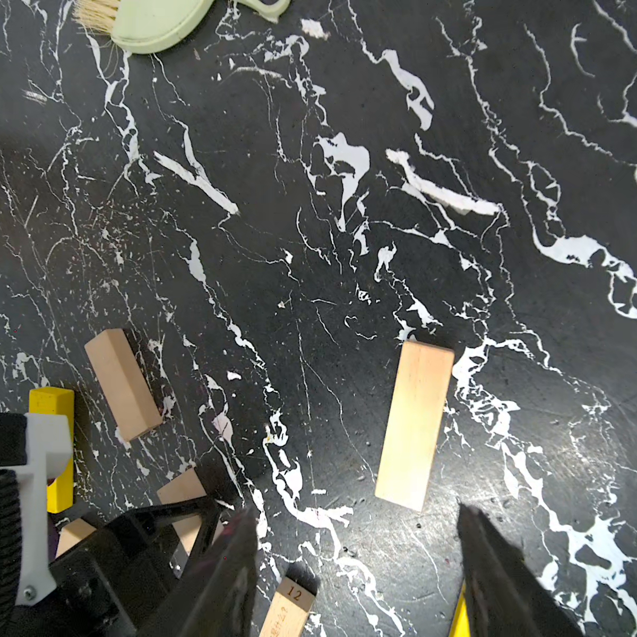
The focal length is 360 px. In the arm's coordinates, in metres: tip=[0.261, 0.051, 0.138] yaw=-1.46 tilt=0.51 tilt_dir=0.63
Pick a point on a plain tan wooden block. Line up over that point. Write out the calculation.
Plain tan wooden block: pixel (424, 366)
Spot straight below the gripper: (416, 412)
Offset right in the image ≈ 0.004 m
Offset up in the image ≈ 0.026 m
Image right, in the arm's axes = (cos(yaw), sin(yaw)) = (cos(-1.46), sin(-1.46)) = (0.111, -0.994)
Image up, in the arm's axes = (-sin(yaw), cos(yaw)) = (0.994, 0.111)
Move = offset right * image right + offset up * image up = 0.004 * (0.111, -0.994) + 0.026 * (0.994, 0.111) = (0.026, -0.001) m
New position = tip + move = (0.261, 0.051) + (0.026, -0.001) = (0.287, 0.050) m
Distance to move = sqrt(0.026^2 + (-0.001)^2) = 0.026 m
Lined up already (within 0.02 m)? 0.026 >= 0.02, so no
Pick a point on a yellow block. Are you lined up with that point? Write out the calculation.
Yellow block: pixel (52, 401)
Spot straight below the gripper: (416, 412)
Offset right in the image ≈ -0.281 m
Offset up in the image ≈ -0.014 m, after correcting for the viewing angle (in raw pixels, the point is above the landing spot)
Image right, in the arm's axes = (cos(yaw), sin(yaw)) = (cos(-1.46), sin(-1.46)) = (0.111, -0.994)
Image up, in the arm's axes = (-sin(yaw), cos(yaw)) = (0.994, 0.111)
Move = offset right * image right + offset up * image up = -0.281 * (0.111, -0.994) + (-0.014) * (0.994, 0.111) = (-0.045, 0.278) m
New position = tip + move = (0.261, 0.051) + (-0.045, 0.278) = (0.216, 0.329) m
Distance to move = sqrt((-0.045)^2 + 0.278^2) = 0.282 m
Lined up (within 0.02 m)? 0.282 >= 0.02, so no
